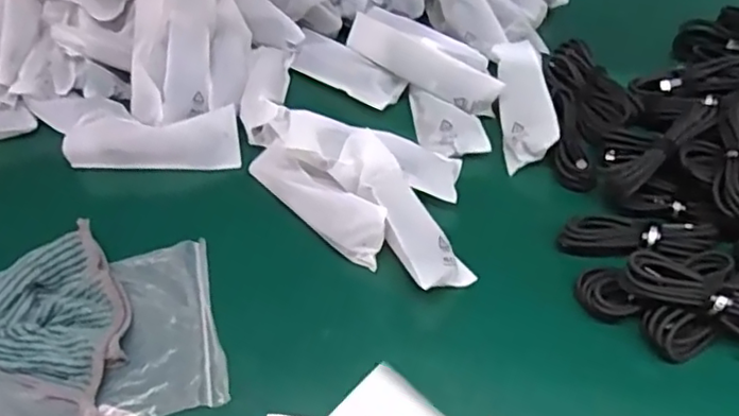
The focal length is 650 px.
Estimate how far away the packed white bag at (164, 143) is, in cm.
61.5
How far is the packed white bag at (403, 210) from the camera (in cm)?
51.3
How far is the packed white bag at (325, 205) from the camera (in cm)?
53.8
